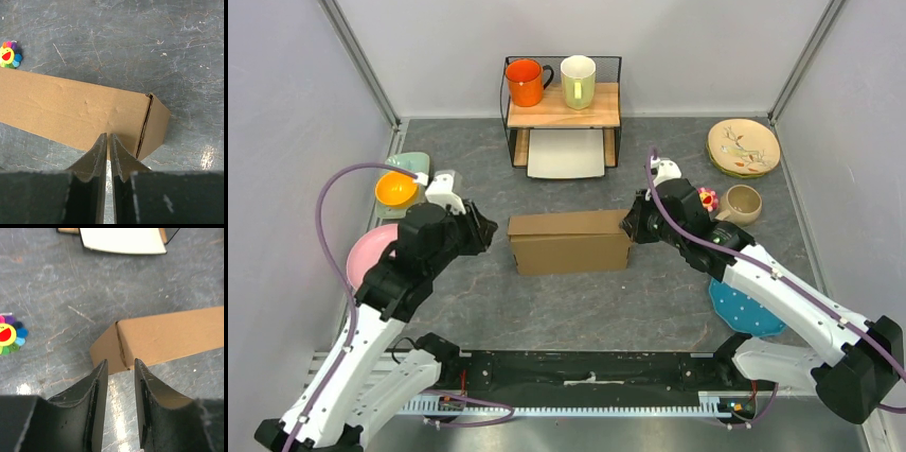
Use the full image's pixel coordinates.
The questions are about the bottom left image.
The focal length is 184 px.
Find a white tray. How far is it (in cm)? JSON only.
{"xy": [122, 240], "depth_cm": 43.2}
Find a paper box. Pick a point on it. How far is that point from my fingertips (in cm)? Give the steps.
Where the fingertips would meet: at (120, 363), depth: about 14.9 cm
Paper box: at (180, 337), depth: about 23.5 cm
Forward = object depth - fingertip depth = 23.5 - 14.9 = 8.6 cm
Right of the fingertips: about 7.6 cm
Down from the fingertips: about -2.2 cm
Straight-line distance = sqrt(forward^2 + right^2 + down^2) = sqrt(8.6^2 + 7.6^2 + (-2.2)^2) = 11.7 cm
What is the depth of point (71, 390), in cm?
8.6
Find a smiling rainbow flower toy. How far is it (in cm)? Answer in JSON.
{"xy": [0, 334], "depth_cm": 31.6}
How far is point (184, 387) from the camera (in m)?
0.44
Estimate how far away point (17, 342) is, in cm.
33.2
